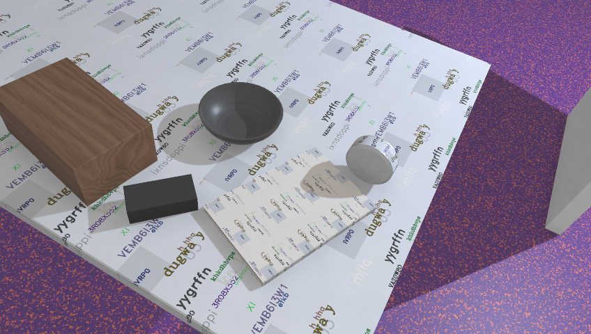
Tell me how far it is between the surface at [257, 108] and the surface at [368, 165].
24.7 centimetres

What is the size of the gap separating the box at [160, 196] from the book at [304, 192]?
0.7 centimetres

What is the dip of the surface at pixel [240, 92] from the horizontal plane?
59 deg

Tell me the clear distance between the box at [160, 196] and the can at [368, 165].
25.9 centimetres

